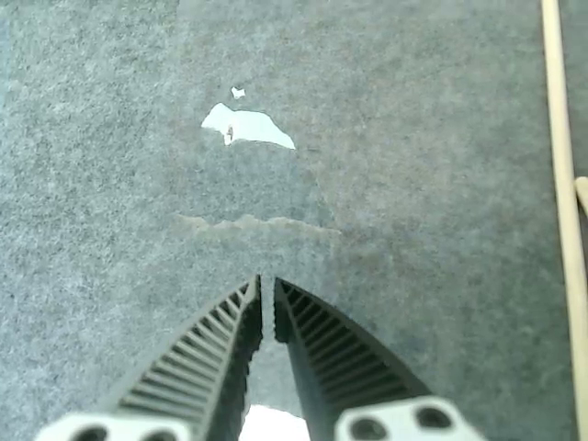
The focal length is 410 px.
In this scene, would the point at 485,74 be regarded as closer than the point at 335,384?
No

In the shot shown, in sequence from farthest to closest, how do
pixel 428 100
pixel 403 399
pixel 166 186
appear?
pixel 166 186, pixel 428 100, pixel 403 399

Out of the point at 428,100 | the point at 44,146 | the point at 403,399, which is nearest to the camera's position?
the point at 403,399

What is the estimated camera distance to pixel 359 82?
0.603 ft

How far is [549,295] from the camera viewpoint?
14.5 centimetres

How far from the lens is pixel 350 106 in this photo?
7.19 inches

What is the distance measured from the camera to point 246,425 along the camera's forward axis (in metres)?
0.162

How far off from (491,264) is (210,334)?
0.348 feet

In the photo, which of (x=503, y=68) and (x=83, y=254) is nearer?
(x=503, y=68)

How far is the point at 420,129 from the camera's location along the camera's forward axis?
0.171 m

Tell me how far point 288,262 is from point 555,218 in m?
0.101

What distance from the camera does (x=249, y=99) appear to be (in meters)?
0.198

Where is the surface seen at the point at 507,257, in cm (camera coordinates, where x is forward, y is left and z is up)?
(15.1, -7.8, -1.4)

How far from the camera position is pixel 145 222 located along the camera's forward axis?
0.648 ft

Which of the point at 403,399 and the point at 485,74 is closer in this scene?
the point at 403,399

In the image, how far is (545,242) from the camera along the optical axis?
0.489ft

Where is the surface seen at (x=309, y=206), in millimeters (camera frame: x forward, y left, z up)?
(177, -7, 6)

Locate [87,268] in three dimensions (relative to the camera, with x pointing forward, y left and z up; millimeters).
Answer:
(200, 98, -23)

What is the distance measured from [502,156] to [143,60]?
182 mm

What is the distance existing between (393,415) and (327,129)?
0.132 m

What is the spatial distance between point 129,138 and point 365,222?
128 mm

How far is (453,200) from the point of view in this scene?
0.161 meters

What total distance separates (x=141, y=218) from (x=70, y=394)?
84 millimetres
